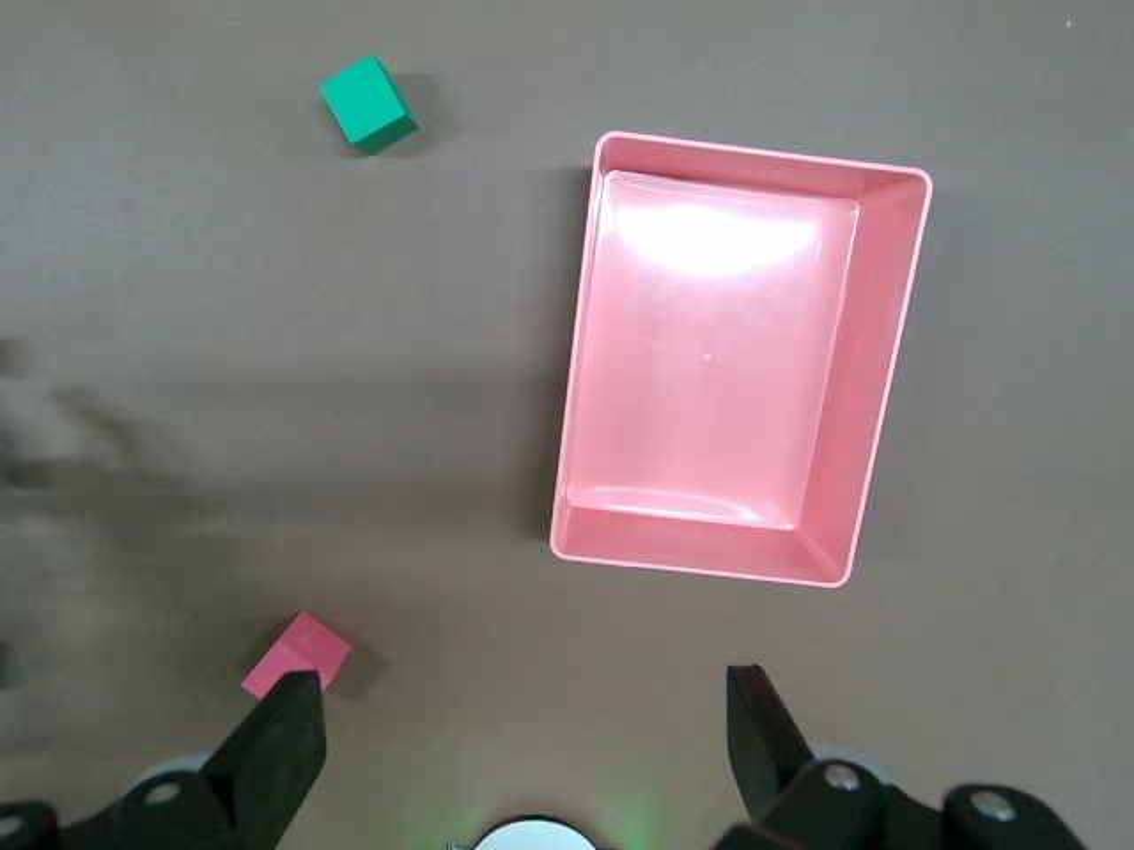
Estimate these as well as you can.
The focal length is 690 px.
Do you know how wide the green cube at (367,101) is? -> approximately 5.3 cm
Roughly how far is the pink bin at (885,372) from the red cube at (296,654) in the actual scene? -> approximately 56.3 cm
